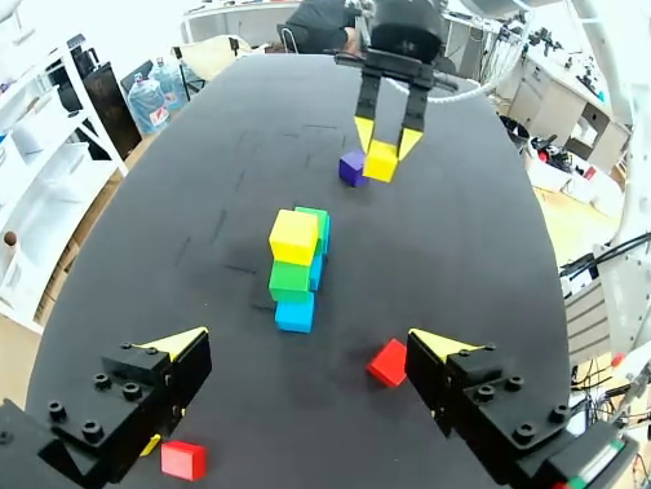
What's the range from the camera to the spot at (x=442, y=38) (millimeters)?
170
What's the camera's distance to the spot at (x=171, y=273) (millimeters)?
271
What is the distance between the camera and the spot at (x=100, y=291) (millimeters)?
250
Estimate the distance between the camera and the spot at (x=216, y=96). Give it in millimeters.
485
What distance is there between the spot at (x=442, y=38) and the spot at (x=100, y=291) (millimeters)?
461
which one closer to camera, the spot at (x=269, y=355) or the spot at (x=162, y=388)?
spot at (x=162, y=388)
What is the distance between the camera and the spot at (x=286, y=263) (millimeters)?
215
